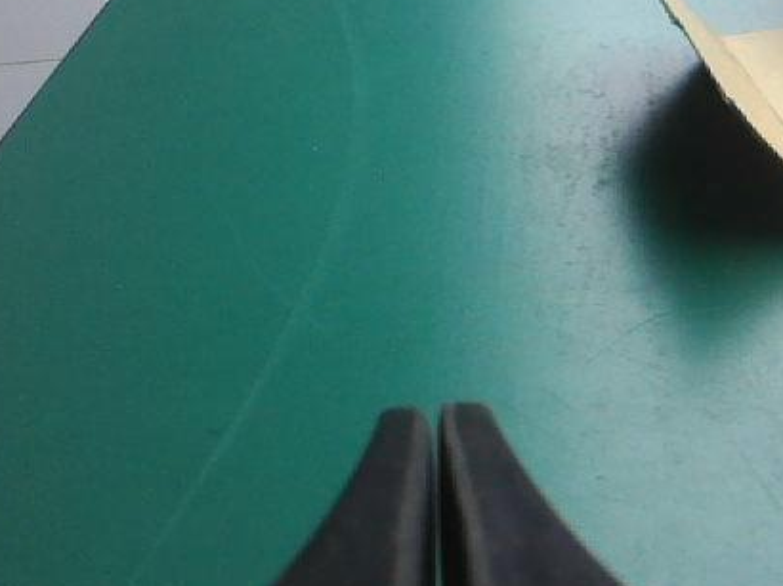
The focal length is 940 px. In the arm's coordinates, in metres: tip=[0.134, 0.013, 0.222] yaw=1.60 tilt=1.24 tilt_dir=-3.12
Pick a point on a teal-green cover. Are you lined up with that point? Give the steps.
Teal-green cover: pixel (298, 199)
Going straight down, the gripper lands: below the picture
Offset right in the picture ~ -0.058 m
Offset up in the picture ~ 0.283 m
Picture right, in the arm's axes = (cos(yaw), sin(yaw)) = (cos(1.60), sin(1.60)) = (-0.029, 1.000)
Picture up, in the arm's axes = (-sin(yaw), cos(yaw)) = (-1.000, -0.029)
Move = offset right * picture right + offset up * picture up = -0.058 * (-0.029, 1.000) + 0.283 * (-1.000, -0.029) = (-0.281, -0.066) m
New position = tip + move = (0.134, 0.013) + (-0.281, -0.066) = (-0.147, -0.053) m
Distance to move = sqrt((-0.281)**2 + (-0.066)**2) = 0.289 m
Lined up (within 0.02 m)? 0.289 >= 0.02, so no
